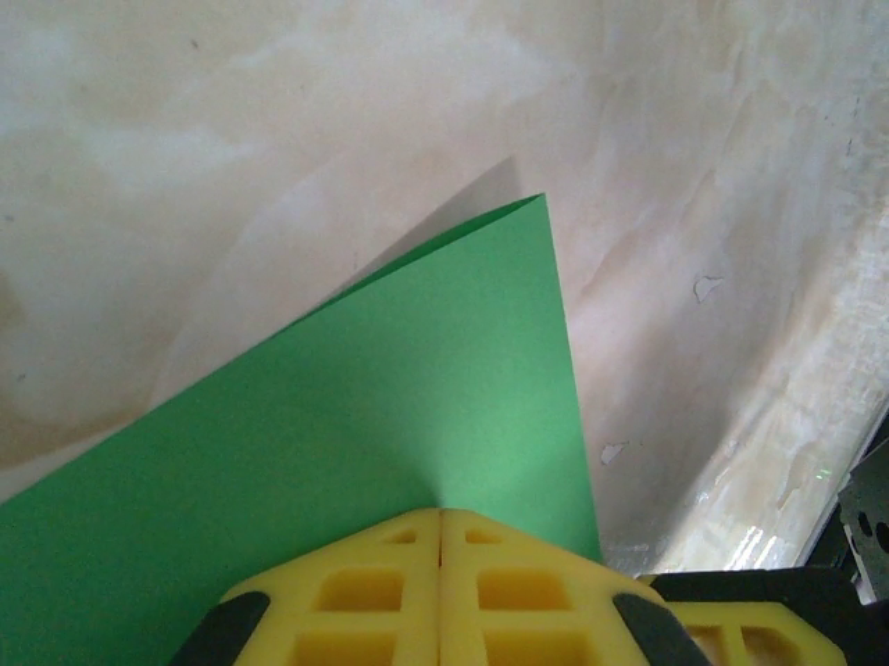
The left/right gap between the gripper fingers and the green sheet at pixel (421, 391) measures 3 millimeters to the left.
In camera coordinates, the green sheet has a depth of 83 millimeters.
